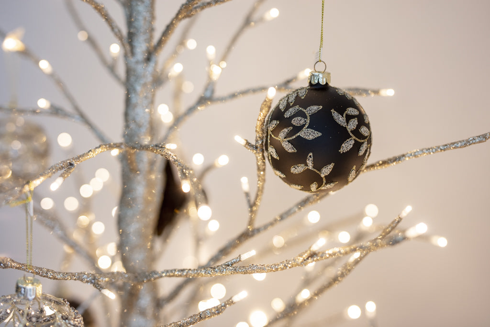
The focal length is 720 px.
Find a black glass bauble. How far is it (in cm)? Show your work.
Location: (318, 139)
Endpoints: (304, 189), (331, 86)
Span in pixels = sqrt((331 - 304)^2 + (189 - 86)^2) = 106 px
Real span: about 8.0 cm
Distance = focal length * real span / span in pixels = 720 * 8.0 / 106 = 54.3 cm
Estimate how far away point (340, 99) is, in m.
0.544
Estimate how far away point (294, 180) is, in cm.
54.9
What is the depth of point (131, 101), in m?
0.678
